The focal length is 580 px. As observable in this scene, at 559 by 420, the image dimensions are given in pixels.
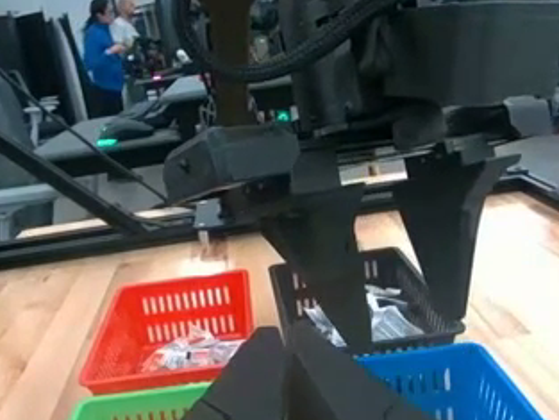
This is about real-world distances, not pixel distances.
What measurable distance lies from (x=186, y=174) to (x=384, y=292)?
0.286 meters

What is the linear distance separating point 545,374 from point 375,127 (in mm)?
256

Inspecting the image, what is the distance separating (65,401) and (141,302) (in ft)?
0.324

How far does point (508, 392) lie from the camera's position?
29.9 cm

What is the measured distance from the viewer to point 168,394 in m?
0.324

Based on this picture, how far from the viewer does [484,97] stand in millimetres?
201

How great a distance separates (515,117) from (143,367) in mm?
317

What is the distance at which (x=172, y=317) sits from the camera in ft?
1.570

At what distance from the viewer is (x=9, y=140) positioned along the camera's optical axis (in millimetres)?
685

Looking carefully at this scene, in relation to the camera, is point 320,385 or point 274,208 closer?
point 320,385

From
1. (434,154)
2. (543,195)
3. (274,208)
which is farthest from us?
(543,195)

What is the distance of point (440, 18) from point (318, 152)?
0.199 ft

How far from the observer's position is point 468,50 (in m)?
0.200

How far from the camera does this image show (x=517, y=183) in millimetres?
792

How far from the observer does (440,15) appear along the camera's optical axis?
20.7 centimetres

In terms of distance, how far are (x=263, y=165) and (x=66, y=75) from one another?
517.9cm

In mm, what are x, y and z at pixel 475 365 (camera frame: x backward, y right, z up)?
(-333, 111, -88)

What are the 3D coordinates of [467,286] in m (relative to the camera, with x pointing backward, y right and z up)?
(-0.269, 0.085, -0.035)

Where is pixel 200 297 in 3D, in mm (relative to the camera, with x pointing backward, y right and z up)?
(-481, -67, -74)

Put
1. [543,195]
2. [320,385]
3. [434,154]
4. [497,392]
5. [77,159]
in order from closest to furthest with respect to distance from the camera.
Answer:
[320,385] → [434,154] → [497,392] → [543,195] → [77,159]

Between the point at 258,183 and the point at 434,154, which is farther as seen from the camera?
the point at 434,154

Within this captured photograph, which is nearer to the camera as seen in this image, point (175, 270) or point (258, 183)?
point (258, 183)

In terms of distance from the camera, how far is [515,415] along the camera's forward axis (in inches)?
11.40
